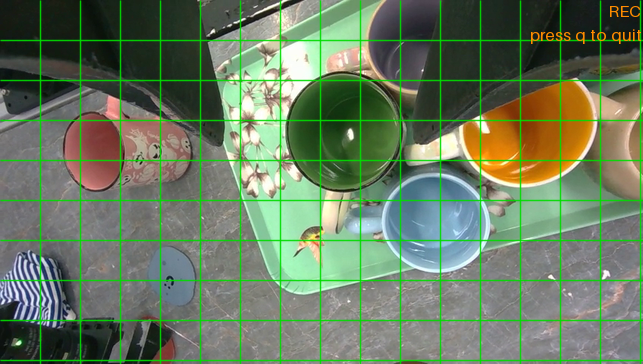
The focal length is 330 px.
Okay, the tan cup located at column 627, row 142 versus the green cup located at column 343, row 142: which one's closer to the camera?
the tan cup
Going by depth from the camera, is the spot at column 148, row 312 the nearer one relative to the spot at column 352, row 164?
nope
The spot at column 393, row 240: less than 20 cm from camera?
nope
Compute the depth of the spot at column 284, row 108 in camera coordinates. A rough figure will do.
40 cm
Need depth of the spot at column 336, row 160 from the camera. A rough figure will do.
37 cm
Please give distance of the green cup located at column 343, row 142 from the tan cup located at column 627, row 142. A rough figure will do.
24 cm
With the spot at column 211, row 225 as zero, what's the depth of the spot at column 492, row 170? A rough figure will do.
-12 cm
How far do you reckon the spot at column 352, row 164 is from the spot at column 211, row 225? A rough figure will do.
22 cm
